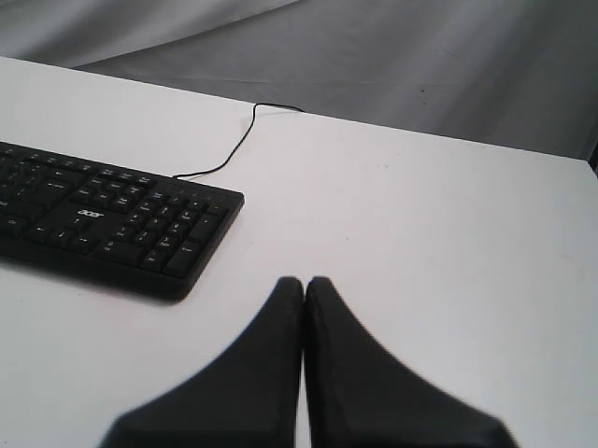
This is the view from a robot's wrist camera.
**Question:** Sideways, where's the keyboard at [113, 219] compared to the fingertips?
Options: 156 mm to the right | 156 mm to the left
**Answer:** 156 mm to the left

**Question:** how far till the fingertips are even with the keyboard at [113, 219]
Options: 265 mm | 509 mm
**Answer:** 265 mm

